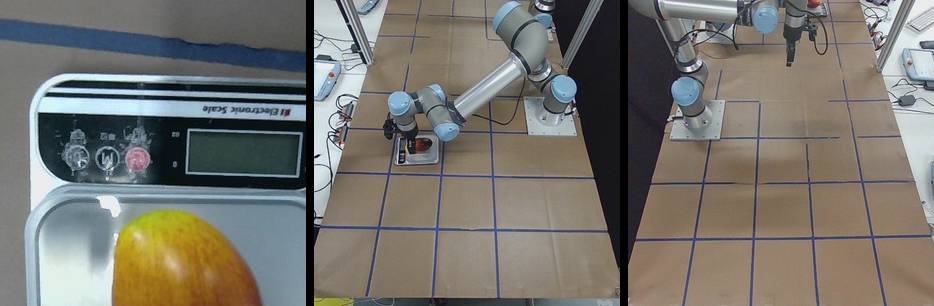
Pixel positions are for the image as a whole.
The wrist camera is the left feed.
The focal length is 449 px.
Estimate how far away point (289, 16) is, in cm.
23.4
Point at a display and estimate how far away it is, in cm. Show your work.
Pixel: (243, 152)
Edges: (187, 151), (300, 155)
Size in the image = √((300 − 187)² + (155 − 151)²) = 113 px
Real size ≈ 5.6 cm
Distance from the camera = focal length × real size ÷ size in the image = 449 × 5.6 ÷ 113 = 22.3 cm
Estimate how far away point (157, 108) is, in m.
0.220
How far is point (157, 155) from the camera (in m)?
0.224
